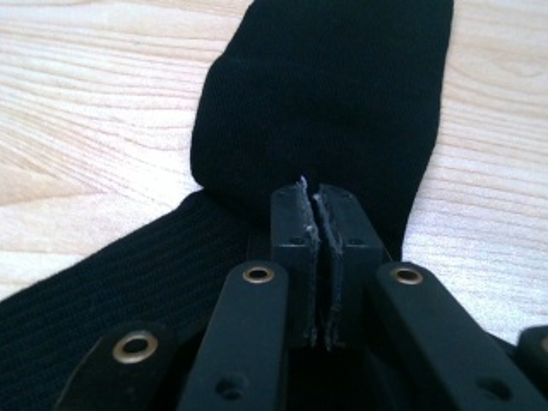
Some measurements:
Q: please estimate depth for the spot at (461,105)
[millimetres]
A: 134 millimetres from the camera.
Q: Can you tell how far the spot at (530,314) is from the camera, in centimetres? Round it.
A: Roughly 10 centimetres.
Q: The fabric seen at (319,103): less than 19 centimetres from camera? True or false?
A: True.
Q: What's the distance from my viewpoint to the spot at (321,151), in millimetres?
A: Approximately 112 millimetres.
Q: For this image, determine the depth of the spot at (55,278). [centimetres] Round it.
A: 11 centimetres.
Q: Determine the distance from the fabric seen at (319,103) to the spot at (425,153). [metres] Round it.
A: They're about 0.04 metres apart.
